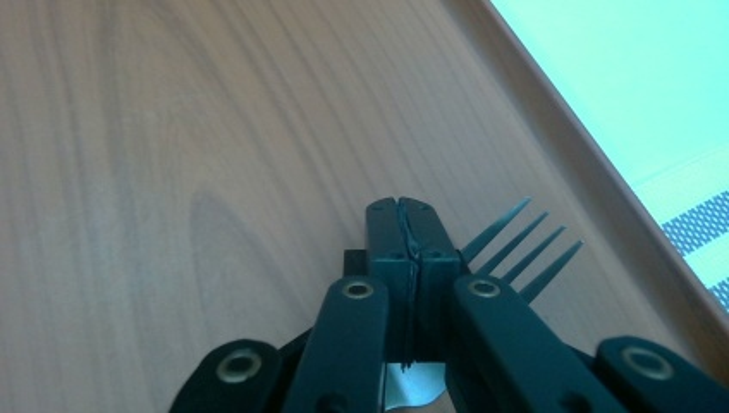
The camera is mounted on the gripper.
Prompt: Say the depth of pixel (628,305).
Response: 11.2 cm

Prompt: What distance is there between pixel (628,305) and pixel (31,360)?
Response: 17.1 cm

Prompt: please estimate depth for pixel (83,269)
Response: 11.0 cm

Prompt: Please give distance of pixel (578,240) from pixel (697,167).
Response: 5.8 cm

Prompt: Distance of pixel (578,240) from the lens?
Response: 11.9 cm

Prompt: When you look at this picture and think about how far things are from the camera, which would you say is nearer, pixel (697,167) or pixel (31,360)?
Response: pixel (31,360)

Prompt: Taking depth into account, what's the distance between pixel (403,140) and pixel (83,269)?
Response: 10.7 cm

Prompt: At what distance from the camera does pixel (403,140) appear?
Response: 12.9 cm

